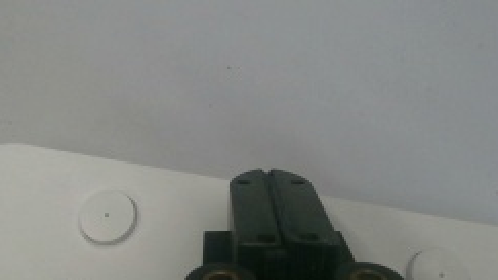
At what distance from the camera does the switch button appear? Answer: The depth is 11.4 cm.
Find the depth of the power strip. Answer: Maybe 10.9 cm.
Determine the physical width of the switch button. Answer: I'd say 1.5 cm.
